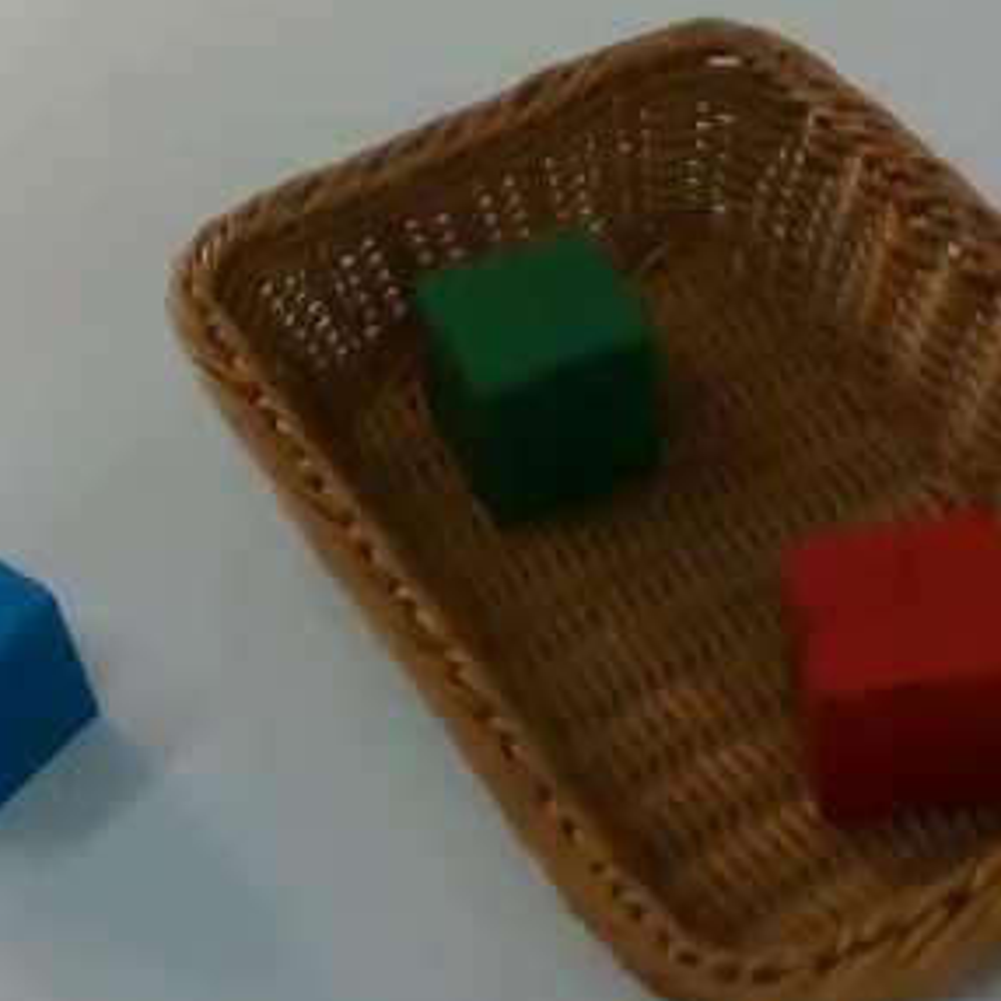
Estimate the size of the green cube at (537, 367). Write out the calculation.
Physical size ≈ 6.8 cm
Edge pixels: (501, 252), (580, 499)
Size in the image = √((580 - 501)² + (499 - 252)²) = 259 px
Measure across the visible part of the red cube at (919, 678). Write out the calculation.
Physical size ≈ 6.6 cm
Edge pixels: (900, 525), (935, 806)
Size in the image = √((935 - 900)² + (806 - 525)²) = 283 px
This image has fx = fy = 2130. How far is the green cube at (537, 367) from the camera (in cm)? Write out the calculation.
Distance from the camera = focal length · physical size / size in the image = 2130 · 6.8 / 259 = 55.9 cm
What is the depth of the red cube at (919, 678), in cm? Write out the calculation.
Distance from the camera = focal length · physical size / size in the image = 2130 · 6.6 / 283 = 49.7 cm
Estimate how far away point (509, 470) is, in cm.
55.8
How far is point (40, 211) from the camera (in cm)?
69.9
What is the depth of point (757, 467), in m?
0.58
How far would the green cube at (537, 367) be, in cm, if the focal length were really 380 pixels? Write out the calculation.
Distance from the camera = focal length · physical size / size in the image = 380 · 6.8 / 259 = 10.0 cm
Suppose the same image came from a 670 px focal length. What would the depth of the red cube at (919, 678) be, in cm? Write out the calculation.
Distance from the camera = focal length · physical size / size in the image = 670 · 6.6 / 283 = 15.6 cm
